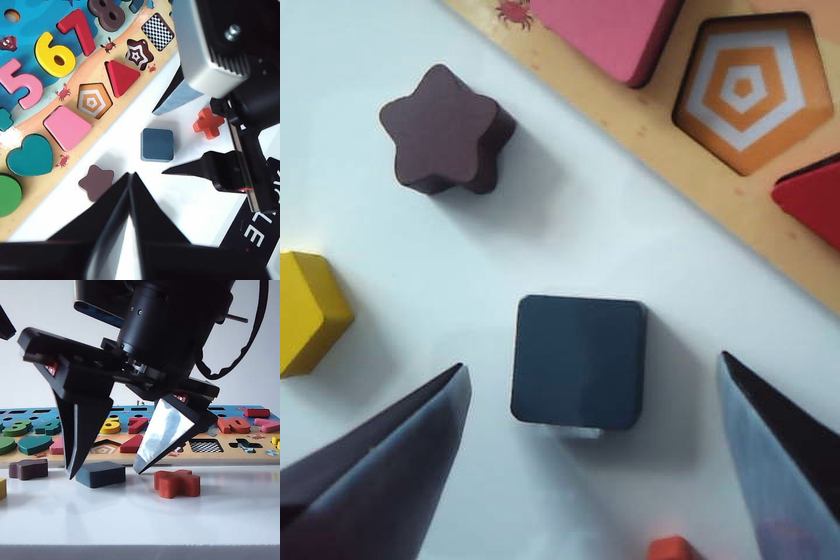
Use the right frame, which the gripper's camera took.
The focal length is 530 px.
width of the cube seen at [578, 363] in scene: 3.3 centimeters
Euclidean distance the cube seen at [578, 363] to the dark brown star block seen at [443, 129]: 7.1 centimeters
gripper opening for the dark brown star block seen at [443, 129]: 3.5 centimeters
